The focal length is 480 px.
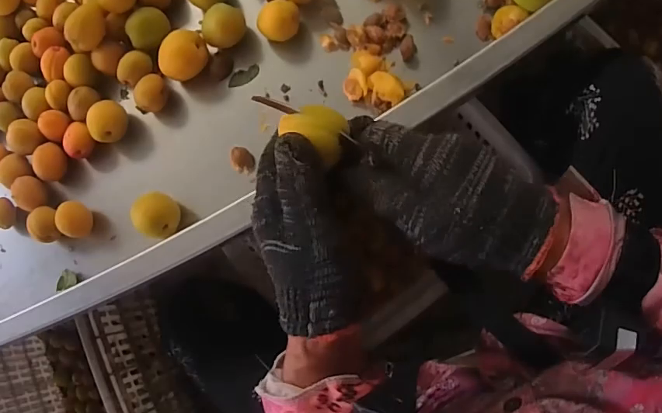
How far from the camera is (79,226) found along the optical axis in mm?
454

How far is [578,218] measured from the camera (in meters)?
0.262

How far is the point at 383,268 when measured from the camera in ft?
2.151

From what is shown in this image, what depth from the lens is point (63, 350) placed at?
0.832m

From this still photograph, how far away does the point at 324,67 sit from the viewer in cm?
46.8

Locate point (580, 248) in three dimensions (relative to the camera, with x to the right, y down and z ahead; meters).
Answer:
(0.147, 0.032, 0.255)

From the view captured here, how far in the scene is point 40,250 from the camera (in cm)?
47.5

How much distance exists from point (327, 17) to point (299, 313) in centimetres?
30.5

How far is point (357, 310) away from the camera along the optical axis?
2.103ft

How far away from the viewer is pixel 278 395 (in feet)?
0.978

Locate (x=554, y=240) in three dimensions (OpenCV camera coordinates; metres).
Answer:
(0.130, 0.026, 0.257)

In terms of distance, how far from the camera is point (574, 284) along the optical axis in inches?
10.43

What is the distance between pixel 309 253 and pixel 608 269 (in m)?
0.183

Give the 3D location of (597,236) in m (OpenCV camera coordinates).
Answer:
(0.161, 0.027, 0.257)
